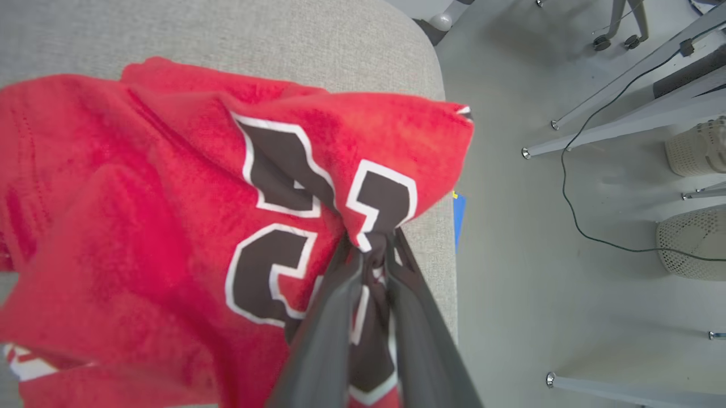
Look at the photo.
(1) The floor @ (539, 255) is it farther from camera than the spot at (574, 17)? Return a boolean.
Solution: false
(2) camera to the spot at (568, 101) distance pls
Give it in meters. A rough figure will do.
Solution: approximately 1.32 meters
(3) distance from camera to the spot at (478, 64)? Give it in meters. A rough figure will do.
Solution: approximately 1.15 meters
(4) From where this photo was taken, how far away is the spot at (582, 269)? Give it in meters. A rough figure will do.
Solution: approximately 1.12 meters
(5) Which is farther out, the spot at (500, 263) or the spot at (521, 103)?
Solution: the spot at (521, 103)
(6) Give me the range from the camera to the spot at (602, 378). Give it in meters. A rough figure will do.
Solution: approximately 1.04 meters
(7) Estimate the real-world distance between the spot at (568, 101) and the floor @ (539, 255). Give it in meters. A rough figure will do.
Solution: approximately 0.81 meters
